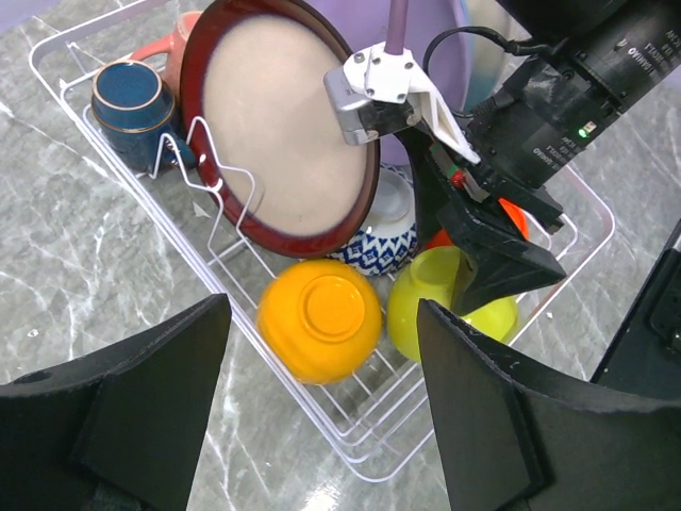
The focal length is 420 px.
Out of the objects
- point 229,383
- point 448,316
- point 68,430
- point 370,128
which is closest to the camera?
point 68,430

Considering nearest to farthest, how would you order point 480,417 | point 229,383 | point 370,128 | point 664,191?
1. point 480,417
2. point 370,128
3. point 229,383
4. point 664,191

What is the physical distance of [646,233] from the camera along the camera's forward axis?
20.05 inches

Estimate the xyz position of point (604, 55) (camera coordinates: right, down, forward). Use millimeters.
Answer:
(123, -93, 190)

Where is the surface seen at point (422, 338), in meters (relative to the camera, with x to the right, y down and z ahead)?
(0.029, 0.028, 0.144)

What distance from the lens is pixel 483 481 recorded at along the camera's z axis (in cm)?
8.3

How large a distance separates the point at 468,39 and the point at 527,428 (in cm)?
30.3

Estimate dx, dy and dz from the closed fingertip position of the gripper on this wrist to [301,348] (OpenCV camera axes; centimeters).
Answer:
(-2.3, 5.2, 17.4)

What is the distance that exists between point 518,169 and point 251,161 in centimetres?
21.8

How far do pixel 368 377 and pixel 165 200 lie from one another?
0.263 metres

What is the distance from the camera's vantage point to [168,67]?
0.356m

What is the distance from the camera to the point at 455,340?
10.4 cm

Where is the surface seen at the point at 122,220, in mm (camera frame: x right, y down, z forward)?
(-208, -36, 398)

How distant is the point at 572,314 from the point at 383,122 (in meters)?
0.375

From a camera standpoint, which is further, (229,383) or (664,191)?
(664,191)

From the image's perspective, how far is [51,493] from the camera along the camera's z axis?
6.4cm

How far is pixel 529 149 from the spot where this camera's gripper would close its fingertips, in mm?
147

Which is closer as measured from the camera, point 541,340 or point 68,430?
point 68,430

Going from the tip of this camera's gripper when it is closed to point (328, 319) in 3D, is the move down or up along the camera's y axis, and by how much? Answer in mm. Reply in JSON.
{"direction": "down", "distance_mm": 30}

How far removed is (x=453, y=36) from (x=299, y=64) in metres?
0.115

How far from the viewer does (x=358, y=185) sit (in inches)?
11.93

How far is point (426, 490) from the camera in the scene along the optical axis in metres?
0.376

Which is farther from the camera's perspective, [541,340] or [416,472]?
[541,340]

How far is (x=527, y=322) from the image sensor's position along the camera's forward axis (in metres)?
0.426

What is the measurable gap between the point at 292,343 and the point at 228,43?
0.777 ft

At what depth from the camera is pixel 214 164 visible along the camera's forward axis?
37.6cm

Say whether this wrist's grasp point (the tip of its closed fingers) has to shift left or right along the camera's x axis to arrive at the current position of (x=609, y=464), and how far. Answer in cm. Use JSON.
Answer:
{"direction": "right", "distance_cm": 3.9}
